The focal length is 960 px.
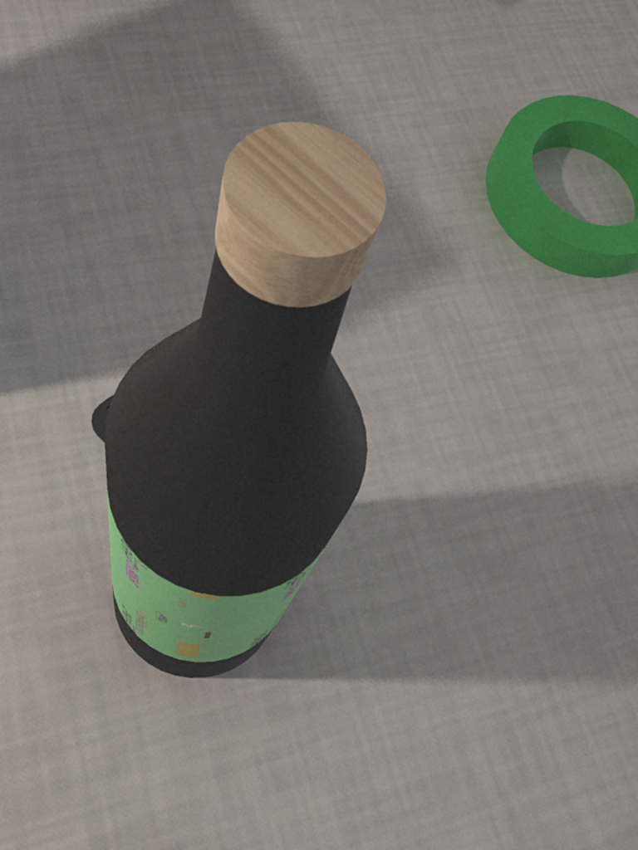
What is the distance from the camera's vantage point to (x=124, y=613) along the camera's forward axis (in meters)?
0.386

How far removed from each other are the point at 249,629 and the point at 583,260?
1.025 ft

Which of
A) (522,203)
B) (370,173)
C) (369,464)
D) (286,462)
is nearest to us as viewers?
(370,173)

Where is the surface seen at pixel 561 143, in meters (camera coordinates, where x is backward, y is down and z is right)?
(-0.595, -0.175, 0.151)

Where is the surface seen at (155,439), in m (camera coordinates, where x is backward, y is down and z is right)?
(-0.245, 0.004, -0.042)

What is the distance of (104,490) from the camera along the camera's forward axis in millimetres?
456

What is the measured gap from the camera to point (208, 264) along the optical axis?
51.7 cm

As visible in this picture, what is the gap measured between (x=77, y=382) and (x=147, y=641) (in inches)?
5.89

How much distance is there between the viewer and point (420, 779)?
42.8 centimetres

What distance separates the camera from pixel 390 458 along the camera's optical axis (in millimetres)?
490

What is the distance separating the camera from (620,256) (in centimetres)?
54.2

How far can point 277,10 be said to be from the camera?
602 mm

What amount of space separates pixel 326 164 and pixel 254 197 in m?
0.016

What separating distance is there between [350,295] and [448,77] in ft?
0.591

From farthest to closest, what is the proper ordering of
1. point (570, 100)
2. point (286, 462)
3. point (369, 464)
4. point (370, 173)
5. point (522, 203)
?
point (570, 100) → point (522, 203) → point (369, 464) → point (286, 462) → point (370, 173)

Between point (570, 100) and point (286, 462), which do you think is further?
point (570, 100)

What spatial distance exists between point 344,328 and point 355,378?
3.0 cm

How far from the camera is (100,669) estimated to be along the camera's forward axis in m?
0.422

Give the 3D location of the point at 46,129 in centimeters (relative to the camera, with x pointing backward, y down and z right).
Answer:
(-53.4, -16.5, -15.2)

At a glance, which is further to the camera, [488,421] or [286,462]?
[488,421]

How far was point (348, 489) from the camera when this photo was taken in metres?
0.268
